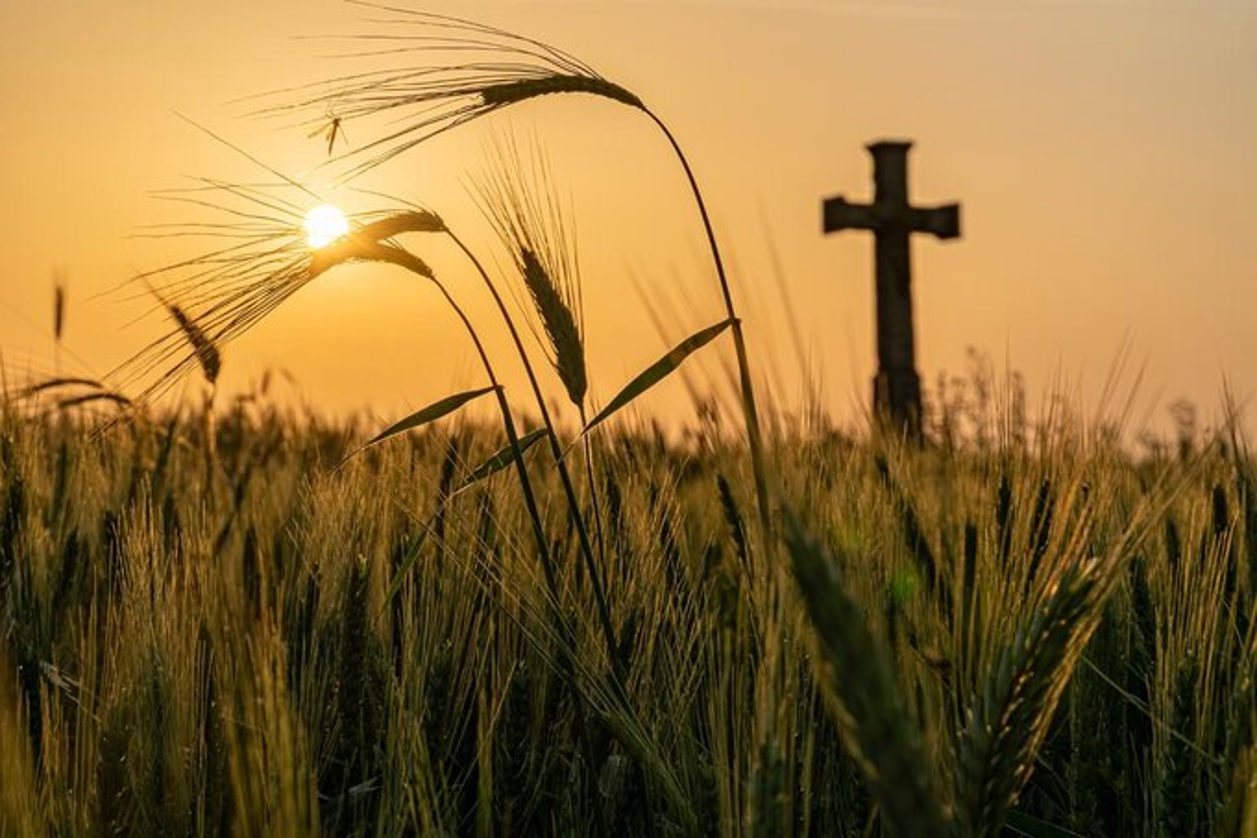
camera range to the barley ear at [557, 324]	1.25 metres
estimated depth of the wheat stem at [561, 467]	1.22 metres
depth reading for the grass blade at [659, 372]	1.19 metres
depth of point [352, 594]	1.26 metres
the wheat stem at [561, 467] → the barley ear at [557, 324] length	0.08 metres
